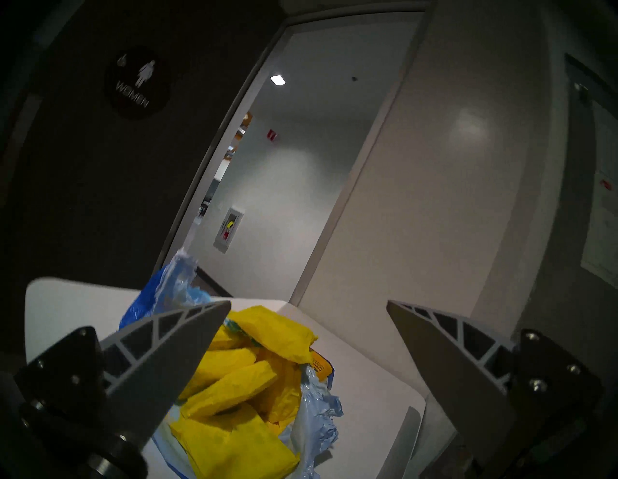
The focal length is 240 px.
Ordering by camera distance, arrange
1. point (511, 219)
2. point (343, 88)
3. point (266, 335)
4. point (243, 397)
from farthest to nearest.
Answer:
point (343, 88), point (511, 219), point (266, 335), point (243, 397)

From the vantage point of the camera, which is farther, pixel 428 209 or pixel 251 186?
pixel 251 186

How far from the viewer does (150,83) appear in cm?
85.4

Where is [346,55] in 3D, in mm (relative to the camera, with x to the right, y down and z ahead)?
(327, -1575, 1811)

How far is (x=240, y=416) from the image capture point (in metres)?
0.211

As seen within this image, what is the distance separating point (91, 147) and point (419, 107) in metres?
1.224

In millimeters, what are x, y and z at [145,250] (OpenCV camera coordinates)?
(-853, 52, 1146)

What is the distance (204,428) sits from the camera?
181 mm

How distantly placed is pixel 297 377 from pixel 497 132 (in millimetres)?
778

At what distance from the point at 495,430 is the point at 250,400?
0.274 m

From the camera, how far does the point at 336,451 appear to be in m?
0.252

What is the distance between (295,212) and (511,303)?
8.680 ft

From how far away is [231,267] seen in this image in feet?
10.428

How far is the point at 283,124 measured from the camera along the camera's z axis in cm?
329.4

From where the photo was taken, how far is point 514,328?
0.826 ft

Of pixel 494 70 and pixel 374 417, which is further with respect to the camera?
pixel 494 70

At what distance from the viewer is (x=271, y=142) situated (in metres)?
3.341

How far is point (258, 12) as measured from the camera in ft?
3.544

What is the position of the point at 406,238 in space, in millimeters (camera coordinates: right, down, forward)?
(273, -7, 639)

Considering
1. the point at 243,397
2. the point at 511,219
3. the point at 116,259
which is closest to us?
the point at 243,397

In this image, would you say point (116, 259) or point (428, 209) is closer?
point (428, 209)

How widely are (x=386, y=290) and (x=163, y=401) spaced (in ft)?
2.076

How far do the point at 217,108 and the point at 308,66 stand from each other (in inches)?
58.59
